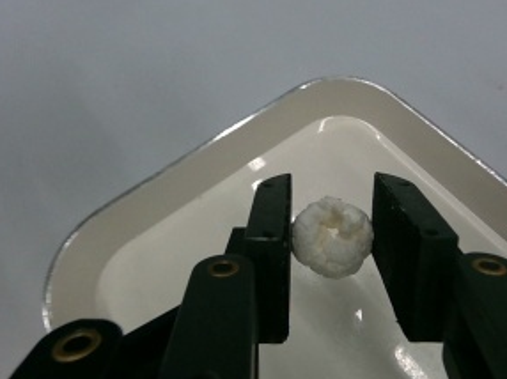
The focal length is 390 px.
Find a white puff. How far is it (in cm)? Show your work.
Pixel: (334, 234)
Edges: (297, 220), (365, 254)
Apparent size = sqrt((365 - 297)**2 + (254 - 220)**2) = 76 px
Physical size ~ 1.7 cm
Depth = focal length * physical size / apparent size = 390 * 1.7 / 76 = 8.7 cm
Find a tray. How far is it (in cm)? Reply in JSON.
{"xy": [339, 131], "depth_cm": 17.2}
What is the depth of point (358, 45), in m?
0.203
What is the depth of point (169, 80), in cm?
20.5
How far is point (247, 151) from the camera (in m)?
0.165
